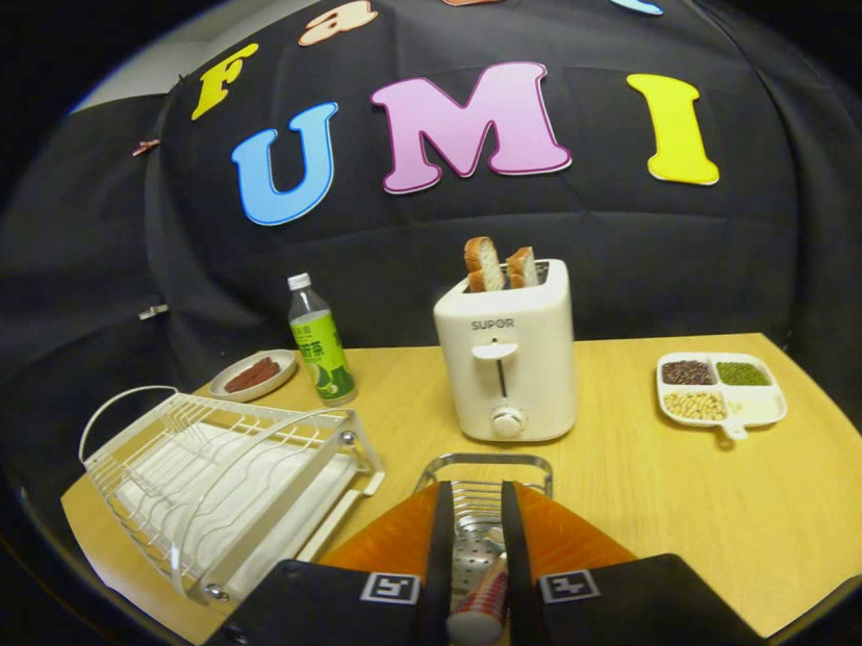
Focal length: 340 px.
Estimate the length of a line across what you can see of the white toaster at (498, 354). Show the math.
Real size ≈ 11.4 cm
Edges: (445, 361), (573, 345)
Apparent size = √((573 − 445)² + (361 − 345)²) = 129 px
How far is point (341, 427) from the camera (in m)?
0.258
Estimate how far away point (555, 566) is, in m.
0.075
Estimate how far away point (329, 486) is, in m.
0.272
